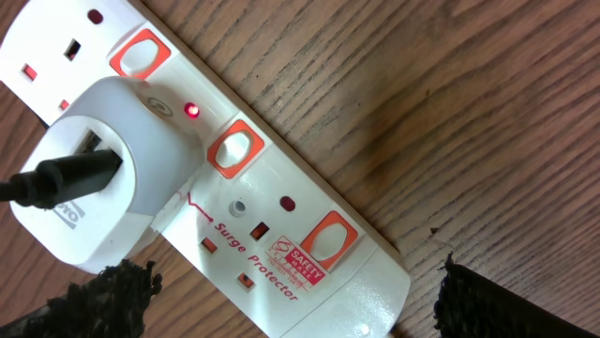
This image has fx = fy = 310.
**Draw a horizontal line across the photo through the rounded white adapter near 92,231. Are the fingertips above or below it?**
below

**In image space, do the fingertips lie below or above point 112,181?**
below

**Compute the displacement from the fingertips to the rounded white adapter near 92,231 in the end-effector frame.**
0.07 m to the left / 0.01 m up / 0.01 m forward

